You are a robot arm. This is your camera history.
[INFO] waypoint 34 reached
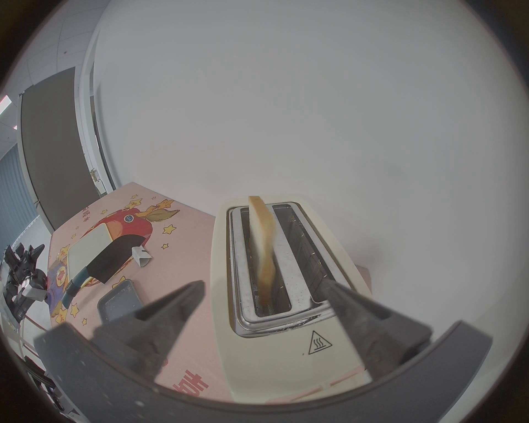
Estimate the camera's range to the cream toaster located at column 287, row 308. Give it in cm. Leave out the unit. 9.0
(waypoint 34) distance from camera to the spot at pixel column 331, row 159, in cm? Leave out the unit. 20.4
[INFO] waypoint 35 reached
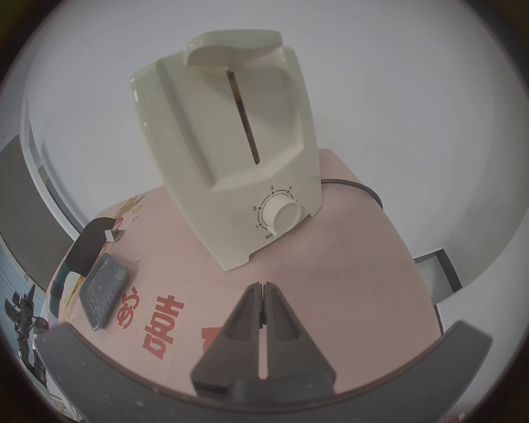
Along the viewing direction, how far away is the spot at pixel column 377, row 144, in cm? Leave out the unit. 27.8
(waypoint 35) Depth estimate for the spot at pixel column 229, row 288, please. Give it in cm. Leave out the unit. 11.4
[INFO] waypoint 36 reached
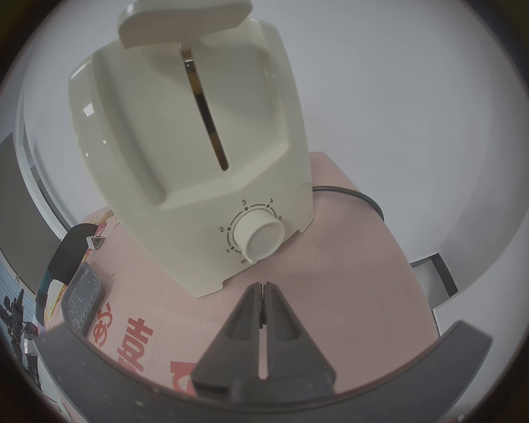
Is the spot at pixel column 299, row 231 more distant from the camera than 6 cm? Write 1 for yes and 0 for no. 1
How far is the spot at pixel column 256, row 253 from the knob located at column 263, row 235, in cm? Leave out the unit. 1.2
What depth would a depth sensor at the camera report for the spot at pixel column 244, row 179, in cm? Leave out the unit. 7.4
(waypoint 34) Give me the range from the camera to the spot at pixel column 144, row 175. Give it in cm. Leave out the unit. 55.0
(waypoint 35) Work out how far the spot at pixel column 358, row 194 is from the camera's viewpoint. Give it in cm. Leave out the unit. 16.4
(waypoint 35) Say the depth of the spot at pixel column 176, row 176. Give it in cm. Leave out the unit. 6.9
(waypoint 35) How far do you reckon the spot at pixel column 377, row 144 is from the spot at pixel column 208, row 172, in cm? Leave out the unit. 39.6
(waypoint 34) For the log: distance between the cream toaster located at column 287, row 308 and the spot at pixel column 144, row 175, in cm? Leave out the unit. 78.2
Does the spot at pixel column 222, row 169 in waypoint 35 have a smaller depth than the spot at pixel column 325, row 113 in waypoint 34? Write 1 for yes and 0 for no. 1
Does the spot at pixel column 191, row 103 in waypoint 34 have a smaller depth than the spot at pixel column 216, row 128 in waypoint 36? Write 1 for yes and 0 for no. 0
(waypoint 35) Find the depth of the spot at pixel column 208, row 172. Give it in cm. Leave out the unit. 8.3
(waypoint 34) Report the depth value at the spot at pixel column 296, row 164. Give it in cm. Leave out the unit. 23.4
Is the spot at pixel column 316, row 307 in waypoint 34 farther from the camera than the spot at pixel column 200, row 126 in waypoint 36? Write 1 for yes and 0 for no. 1
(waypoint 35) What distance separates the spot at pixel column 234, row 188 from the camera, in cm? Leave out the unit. 9.0
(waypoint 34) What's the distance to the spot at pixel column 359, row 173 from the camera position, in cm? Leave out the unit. 19.7
